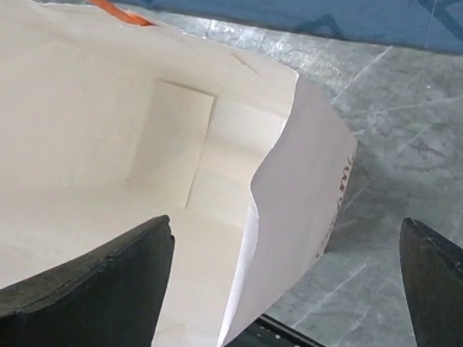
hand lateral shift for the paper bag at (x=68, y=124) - left by 17 cm
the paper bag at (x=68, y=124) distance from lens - 34 cm
